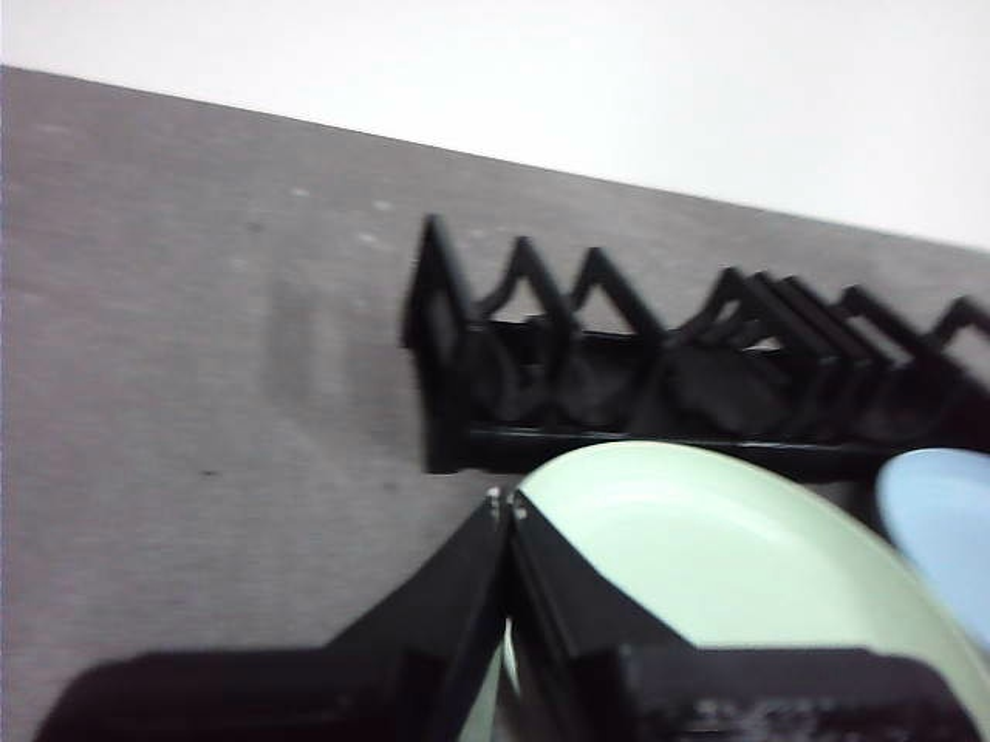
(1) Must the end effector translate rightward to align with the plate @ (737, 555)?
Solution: Yes
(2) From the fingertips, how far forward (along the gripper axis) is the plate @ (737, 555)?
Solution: 16.1 cm
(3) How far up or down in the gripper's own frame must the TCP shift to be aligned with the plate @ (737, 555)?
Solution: 12.2 cm down
